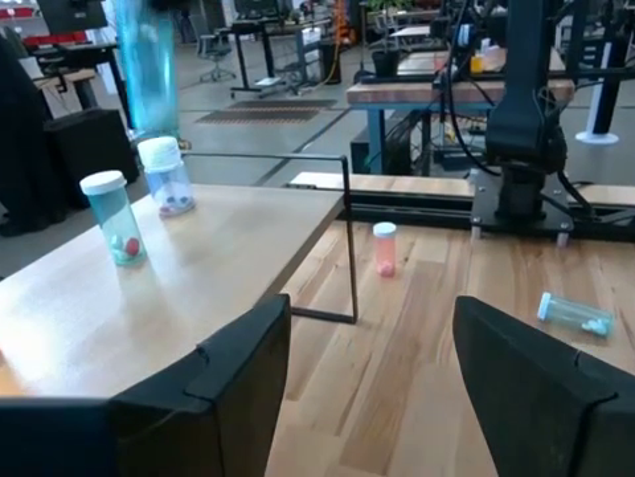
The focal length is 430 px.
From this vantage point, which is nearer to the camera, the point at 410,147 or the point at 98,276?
the point at 98,276

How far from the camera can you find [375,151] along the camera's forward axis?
1.696 meters

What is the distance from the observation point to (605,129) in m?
3.035

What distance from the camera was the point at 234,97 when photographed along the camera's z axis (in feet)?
17.170

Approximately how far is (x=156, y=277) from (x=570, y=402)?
26.9 cm

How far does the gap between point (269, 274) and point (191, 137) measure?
3.928 meters

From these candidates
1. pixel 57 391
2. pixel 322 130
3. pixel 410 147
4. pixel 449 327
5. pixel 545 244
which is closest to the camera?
pixel 57 391

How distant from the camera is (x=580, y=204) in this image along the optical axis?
53.1 cm

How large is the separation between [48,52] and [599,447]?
4.245m

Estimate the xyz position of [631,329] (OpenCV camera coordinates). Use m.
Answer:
(0.295, 0.085, 0.381)

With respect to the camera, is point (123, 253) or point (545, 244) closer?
point (123, 253)

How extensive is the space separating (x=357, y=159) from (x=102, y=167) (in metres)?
1.831

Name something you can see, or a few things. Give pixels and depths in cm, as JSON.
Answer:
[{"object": "greenish white-capped bottle", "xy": [118, 223], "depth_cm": 29.8}]

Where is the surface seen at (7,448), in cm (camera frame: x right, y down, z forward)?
(-2.5, 1.7, 3.6)

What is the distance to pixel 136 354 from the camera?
0.224 meters

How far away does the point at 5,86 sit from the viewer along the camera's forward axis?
220.9 cm

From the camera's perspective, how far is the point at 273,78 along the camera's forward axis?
17.175 feet

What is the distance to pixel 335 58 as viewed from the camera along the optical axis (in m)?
5.188
